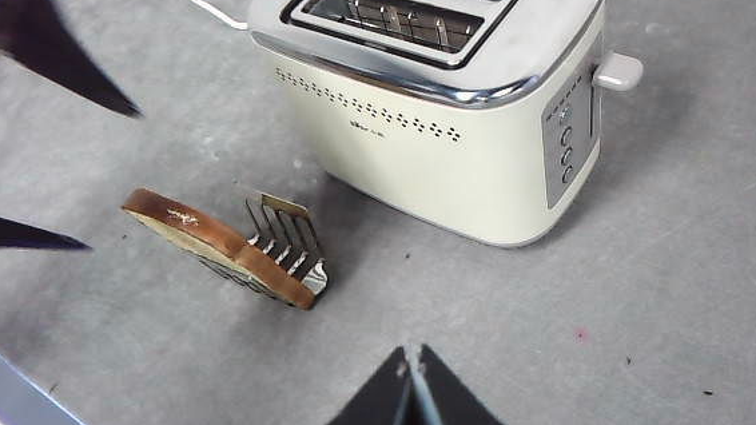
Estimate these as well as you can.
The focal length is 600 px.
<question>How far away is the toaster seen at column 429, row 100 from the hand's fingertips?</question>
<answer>278 mm from the fingertips.</answer>
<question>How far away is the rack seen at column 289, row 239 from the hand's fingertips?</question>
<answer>441 mm from the fingertips.</answer>
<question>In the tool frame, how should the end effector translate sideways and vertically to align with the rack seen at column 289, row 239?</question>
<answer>It's 113 mm to the left and 122 mm down in the gripper's frame.</answer>
